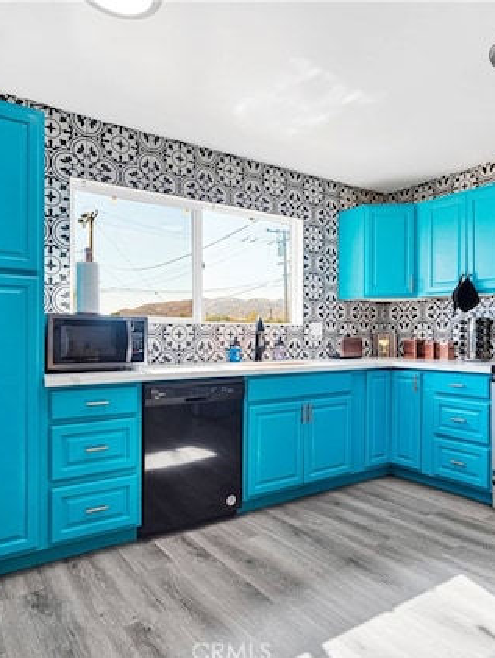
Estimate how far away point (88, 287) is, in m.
2.664
